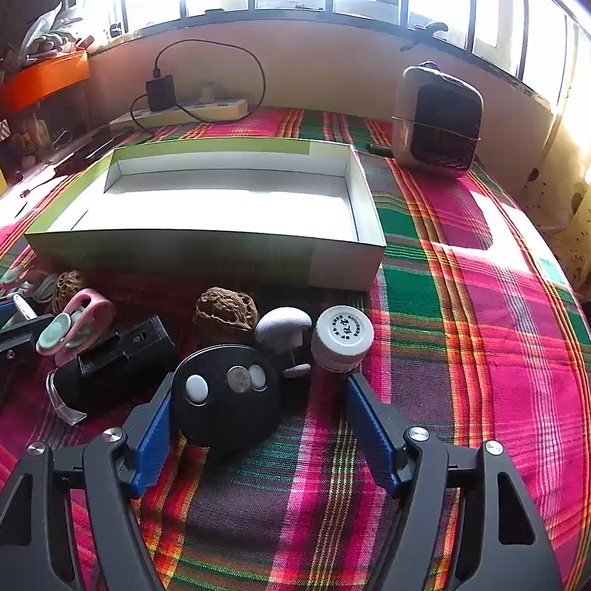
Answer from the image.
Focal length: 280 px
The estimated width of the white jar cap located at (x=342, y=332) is 2.6 centimetres.
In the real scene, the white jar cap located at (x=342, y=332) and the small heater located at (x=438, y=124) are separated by 28.1 centimetres, point to point.
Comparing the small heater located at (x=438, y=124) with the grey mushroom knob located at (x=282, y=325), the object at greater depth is the small heater.
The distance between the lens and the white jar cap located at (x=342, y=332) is 12.0 centimetres.
